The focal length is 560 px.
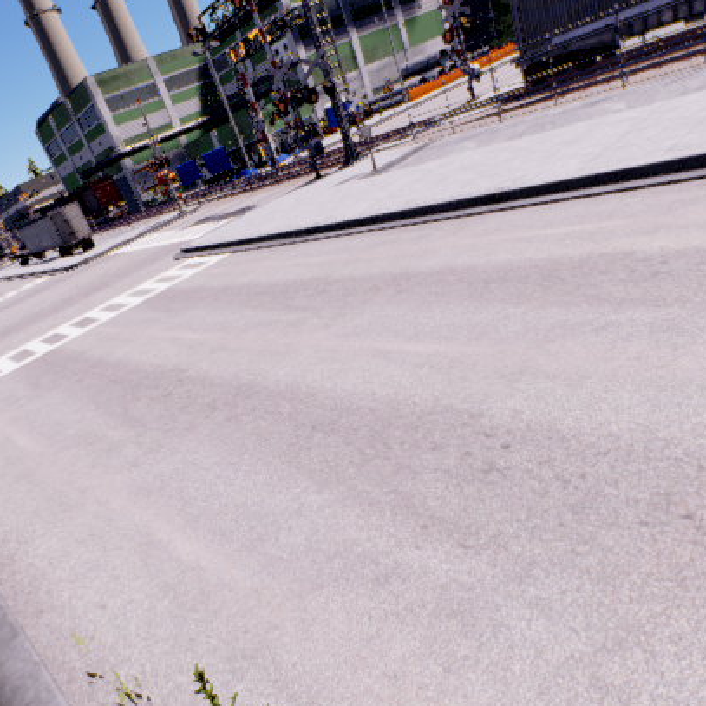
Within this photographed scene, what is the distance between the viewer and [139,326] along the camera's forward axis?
13.3 m

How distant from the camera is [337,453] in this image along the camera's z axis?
553cm

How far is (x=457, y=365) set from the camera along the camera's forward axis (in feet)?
21.2

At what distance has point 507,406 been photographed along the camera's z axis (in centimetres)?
542

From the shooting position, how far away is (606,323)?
630cm

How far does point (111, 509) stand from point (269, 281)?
790cm

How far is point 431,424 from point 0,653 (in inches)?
171

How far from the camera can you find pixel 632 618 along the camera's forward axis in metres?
3.20

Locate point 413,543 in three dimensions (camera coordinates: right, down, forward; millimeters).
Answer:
(428, 1424, 4129)

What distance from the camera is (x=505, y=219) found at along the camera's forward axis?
11.0 metres

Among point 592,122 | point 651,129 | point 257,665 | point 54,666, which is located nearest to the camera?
point 257,665

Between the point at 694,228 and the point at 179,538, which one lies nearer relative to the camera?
the point at 179,538

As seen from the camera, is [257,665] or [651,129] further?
[651,129]

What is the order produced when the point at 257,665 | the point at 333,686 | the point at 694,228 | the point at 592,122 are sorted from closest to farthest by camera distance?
1. the point at 333,686
2. the point at 257,665
3. the point at 694,228
4. the point at 592,122

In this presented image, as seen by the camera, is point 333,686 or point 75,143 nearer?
point 333,686

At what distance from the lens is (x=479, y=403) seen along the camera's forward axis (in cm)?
561

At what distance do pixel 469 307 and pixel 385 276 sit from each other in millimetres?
2776

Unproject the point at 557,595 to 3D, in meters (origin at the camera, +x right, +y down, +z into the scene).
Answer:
(1.20, 1.47, 3.44)

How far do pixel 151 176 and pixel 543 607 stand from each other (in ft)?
235

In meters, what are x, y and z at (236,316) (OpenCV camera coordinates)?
(-2.43, -0.73, 11.21)

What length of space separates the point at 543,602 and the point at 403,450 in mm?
2049

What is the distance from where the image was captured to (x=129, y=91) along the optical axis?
6367 cm

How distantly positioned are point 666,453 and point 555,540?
3.70ft
